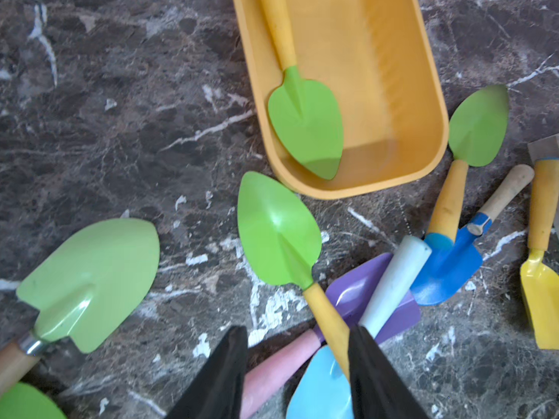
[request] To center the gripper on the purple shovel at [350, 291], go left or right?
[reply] right
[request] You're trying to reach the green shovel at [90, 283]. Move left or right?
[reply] left
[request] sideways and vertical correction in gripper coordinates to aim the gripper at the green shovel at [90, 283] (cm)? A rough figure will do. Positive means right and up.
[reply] [-17, -6]
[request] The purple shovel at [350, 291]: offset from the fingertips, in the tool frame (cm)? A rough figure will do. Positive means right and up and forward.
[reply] [5, -10, 11]
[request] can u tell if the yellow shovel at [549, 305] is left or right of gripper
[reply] right
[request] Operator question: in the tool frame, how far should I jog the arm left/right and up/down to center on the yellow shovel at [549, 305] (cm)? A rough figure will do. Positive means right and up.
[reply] [29, -15]
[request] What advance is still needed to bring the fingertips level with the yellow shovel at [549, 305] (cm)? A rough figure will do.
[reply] 15
